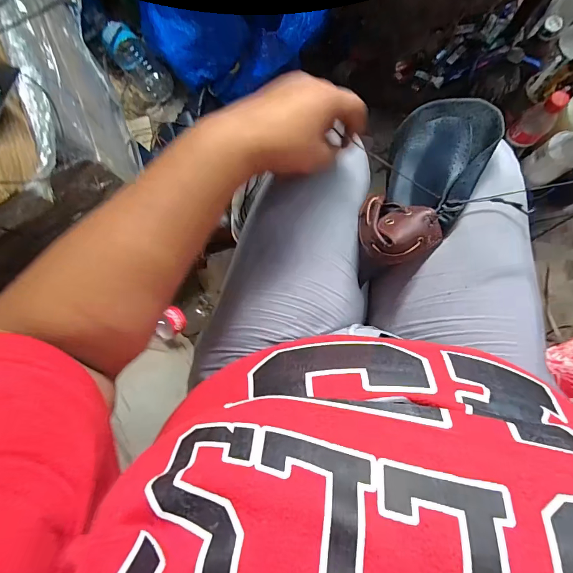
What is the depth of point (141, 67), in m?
0.80
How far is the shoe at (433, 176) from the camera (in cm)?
33.8
